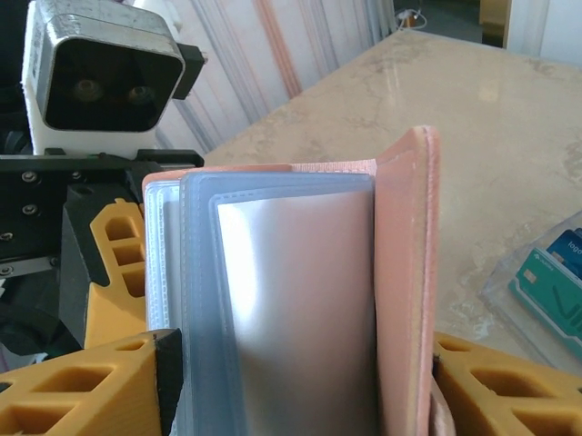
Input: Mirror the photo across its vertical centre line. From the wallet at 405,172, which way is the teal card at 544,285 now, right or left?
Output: left
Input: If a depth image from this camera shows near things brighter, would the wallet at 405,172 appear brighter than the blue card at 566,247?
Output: yes
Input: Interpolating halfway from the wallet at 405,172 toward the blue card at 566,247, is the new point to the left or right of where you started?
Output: right
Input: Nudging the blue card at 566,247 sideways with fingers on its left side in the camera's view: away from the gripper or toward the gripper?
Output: away from the gripper
